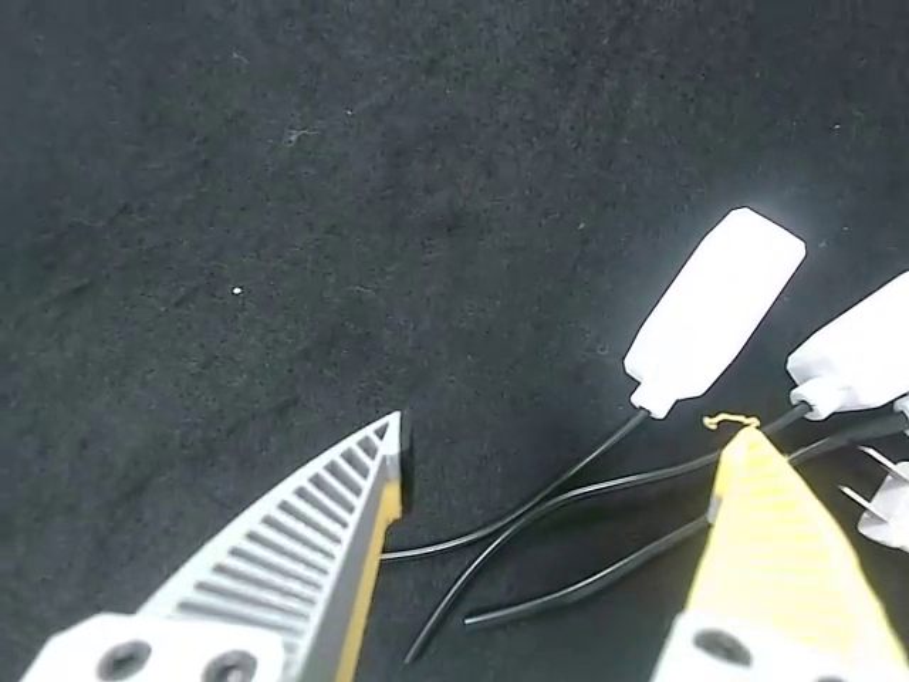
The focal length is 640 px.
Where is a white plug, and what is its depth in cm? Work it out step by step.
Location: (743, 263)
Opposite edges: (642, 408), (772, 222)
Size in pixels = √((772 − 642)² + (408 − 222)²) = 227 px
Real size ≈ 5.9 cm
Depth = focal length × real size ÷ size in pixels = 640 × 5.9 ÷ 227 = 16.6 cm
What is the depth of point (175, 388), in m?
0.190
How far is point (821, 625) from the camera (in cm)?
7.1
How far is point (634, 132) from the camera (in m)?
0.199
